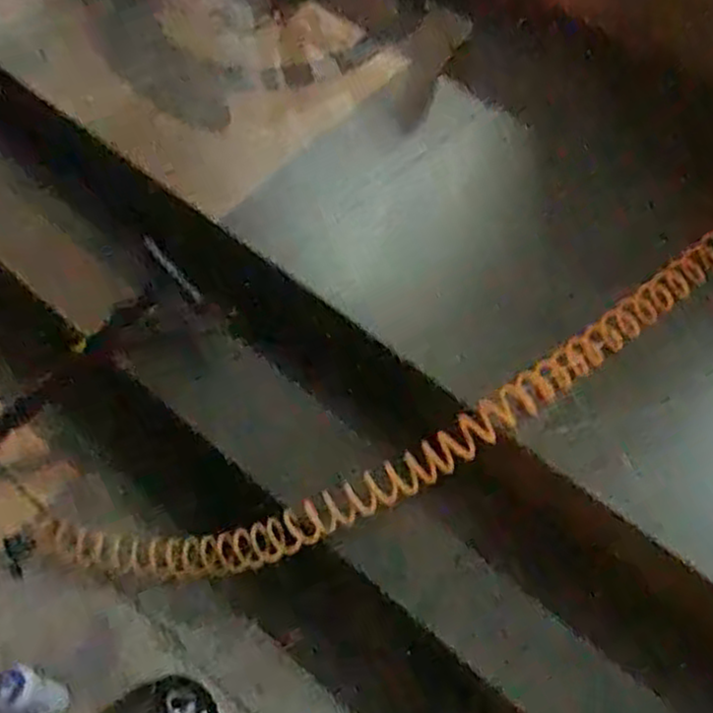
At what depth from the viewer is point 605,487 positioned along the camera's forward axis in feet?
4.34

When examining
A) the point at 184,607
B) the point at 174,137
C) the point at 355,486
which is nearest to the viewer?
the point at 355,486

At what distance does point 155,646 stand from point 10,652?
0.25m

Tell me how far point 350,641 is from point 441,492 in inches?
12.53

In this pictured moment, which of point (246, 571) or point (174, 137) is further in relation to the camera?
point (174, 137)

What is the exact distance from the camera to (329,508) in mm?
1285

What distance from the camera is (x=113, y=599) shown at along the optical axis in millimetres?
1433

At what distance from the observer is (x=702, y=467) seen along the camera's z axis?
4.370 feet

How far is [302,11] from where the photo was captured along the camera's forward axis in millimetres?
1812

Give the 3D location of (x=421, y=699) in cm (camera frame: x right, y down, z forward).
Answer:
(11.5, 59.8, 128.5)

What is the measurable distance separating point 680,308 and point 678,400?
0.17 meters

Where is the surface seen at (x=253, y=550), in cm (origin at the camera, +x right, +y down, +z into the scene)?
(-17.9, 34.7, 135.8)

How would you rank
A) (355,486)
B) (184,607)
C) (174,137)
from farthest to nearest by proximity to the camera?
(174,137) → (184,607) → (355,486)

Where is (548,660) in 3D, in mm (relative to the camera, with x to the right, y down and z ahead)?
(328, 521, 1241)

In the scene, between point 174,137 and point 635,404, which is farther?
point 174,137

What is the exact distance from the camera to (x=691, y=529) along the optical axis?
4.250 feet

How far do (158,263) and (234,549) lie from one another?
553 mm

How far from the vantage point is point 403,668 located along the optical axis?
130.4 centimetres

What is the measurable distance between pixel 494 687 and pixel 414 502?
348 millimetres

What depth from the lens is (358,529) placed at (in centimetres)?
135.0

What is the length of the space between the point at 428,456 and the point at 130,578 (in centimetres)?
61.0

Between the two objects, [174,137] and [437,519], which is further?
[174,137]

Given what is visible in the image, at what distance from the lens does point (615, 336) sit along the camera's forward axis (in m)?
1.30
